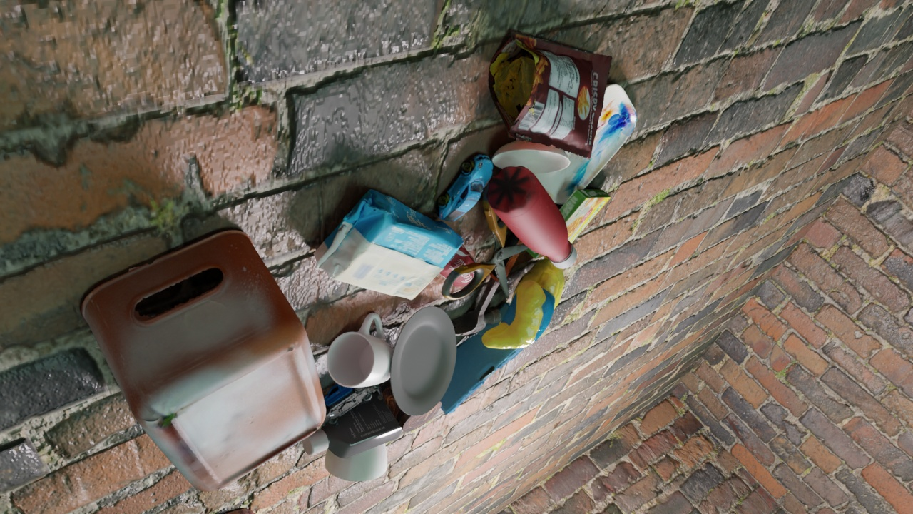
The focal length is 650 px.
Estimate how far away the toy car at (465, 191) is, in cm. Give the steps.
Edges: (488, 155), (443, 220)
True span ≈ 10.5 cm
Span in the image = √((488 - 443)² + (220 - 155)²) = 79 px
Distance from the camera = focal length × true span / span in the image = 650 × 10.5 / 79 = 86.4 cm
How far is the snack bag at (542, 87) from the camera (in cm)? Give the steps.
Edges: (488, 75), (602, 106)
True span ≈ 14.5 cm
Span in the image = √((602 - 488)² + (106 - 75)²) = 118 px
Distance from the camera = focal length × true span / span in the image = 650 × 14.5 / 118 = 79.9 cm
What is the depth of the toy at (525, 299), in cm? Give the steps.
Edges: (550, 261), (491, 348)
True span ≈ 18.3 cm
Span in the image = √((550 - 491)² + (348 - 261)²) = 105 px
Distance from the camera = focal length × true span / span in the image = 650 × 18.3 / 105 = 113.3 cm
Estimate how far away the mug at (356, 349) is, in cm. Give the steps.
Edges: (369, 313), (369, 386)
True span ≈ 11.2 cm
Span in the image = 386 - 313 = 73 px
Distance from the camera = focal length × true span / span in the image = 650 × 11.2 / 73 = 99.7 cm
